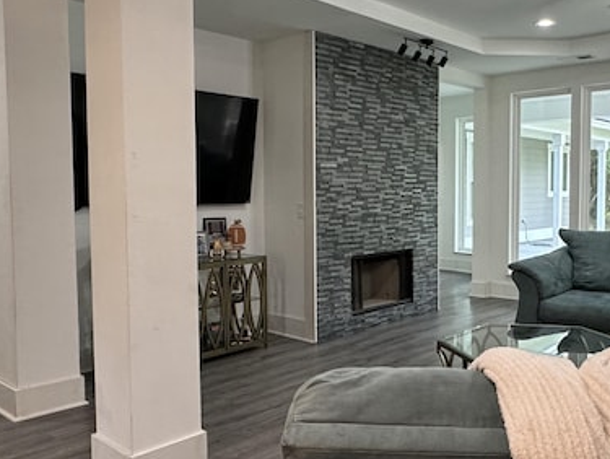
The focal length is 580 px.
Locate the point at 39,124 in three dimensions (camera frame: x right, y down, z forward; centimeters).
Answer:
(-140, -57, 331)

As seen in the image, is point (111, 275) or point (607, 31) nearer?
point (111, 275)

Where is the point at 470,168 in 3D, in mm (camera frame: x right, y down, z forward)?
(2543, -933, 8545)

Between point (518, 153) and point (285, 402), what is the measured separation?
445 cm

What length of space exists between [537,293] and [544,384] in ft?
11.7

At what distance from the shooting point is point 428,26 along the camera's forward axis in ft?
15.6

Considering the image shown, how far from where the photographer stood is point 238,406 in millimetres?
3408

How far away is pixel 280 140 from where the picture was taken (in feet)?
16.5

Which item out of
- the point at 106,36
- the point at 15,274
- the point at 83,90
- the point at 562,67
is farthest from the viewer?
the point at 562,67

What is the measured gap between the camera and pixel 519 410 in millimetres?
786

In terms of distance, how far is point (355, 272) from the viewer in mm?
5240

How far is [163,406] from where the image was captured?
2508 millimetres

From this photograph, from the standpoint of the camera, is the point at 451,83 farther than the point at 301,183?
Yes

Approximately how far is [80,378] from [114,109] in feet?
5.96

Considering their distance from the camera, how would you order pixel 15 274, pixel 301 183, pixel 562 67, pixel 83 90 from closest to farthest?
pixel 15 274 < pixel 83 90 < pixel 301 183 < pixel 562 67

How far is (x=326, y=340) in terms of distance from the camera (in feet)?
15.9

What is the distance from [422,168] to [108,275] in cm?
387

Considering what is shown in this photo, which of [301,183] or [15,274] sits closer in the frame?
[15,274]

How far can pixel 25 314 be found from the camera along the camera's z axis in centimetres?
333

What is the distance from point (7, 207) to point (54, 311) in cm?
62

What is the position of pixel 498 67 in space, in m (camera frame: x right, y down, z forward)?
(2.11, -1.77, 6.05)

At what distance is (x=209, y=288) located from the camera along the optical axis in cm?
447

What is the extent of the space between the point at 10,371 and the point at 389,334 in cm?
285
